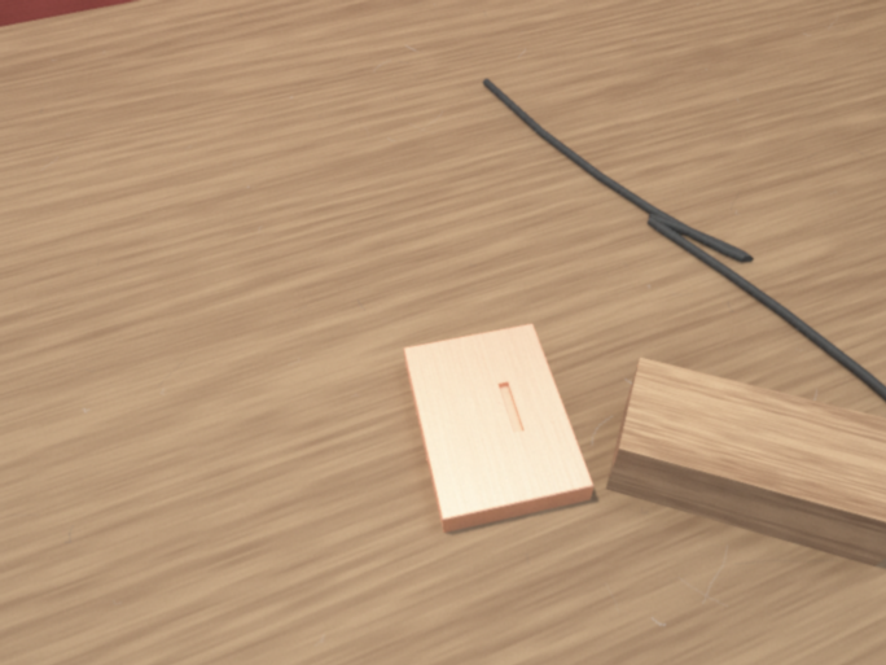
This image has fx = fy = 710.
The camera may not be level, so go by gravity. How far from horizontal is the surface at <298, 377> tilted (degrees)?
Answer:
0
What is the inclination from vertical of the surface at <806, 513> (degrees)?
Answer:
0
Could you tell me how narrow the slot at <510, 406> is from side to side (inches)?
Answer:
0.2
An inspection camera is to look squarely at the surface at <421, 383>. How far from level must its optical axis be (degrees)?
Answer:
90
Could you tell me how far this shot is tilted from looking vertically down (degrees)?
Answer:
39
